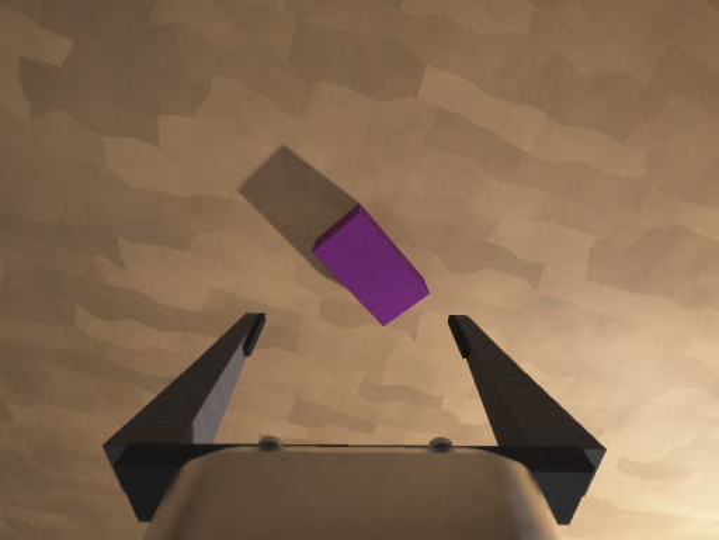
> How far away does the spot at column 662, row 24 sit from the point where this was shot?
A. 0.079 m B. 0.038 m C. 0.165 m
C. 0.165 m
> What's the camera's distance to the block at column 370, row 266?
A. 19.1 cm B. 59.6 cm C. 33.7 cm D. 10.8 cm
A. 19.1 cm
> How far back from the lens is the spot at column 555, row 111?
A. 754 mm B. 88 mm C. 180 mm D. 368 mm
C. 180 mm
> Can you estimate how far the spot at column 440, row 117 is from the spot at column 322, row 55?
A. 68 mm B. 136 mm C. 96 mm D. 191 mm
A. 68 mm
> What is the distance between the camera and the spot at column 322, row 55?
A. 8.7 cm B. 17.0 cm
B. 17.0 cm
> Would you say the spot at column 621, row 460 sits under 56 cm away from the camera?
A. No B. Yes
B. Yes
